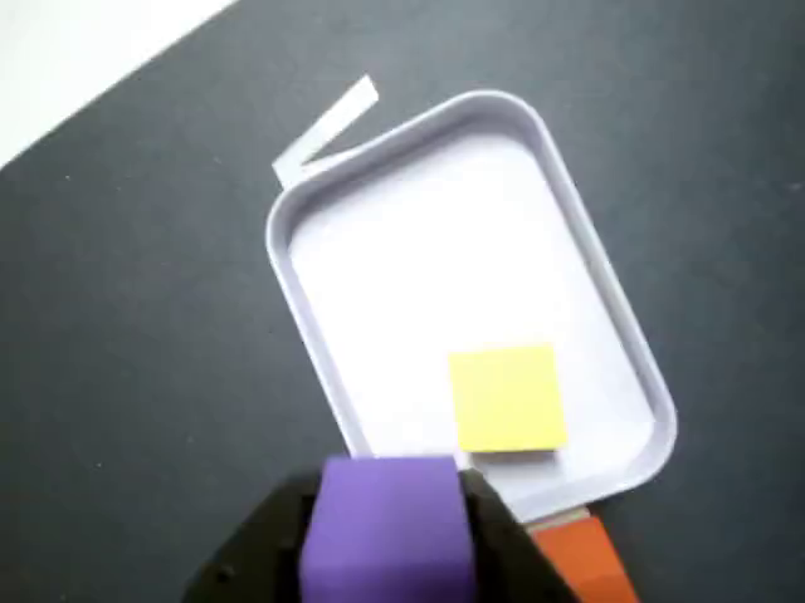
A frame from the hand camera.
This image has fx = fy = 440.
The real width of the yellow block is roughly four centimetres.
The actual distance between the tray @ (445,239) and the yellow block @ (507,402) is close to nine centimetres.
